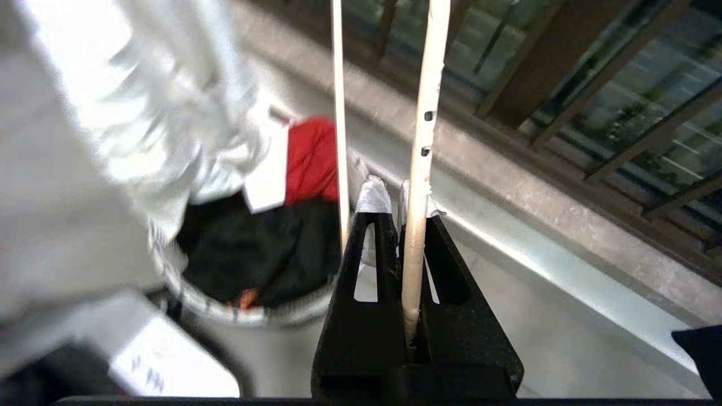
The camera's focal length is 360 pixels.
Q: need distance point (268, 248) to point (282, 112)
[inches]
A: 22.0 inches
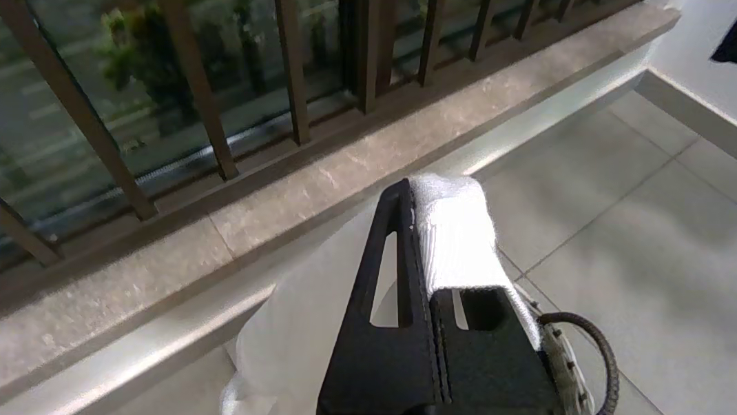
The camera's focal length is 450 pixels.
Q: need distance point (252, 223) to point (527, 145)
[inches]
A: 29.1 inches
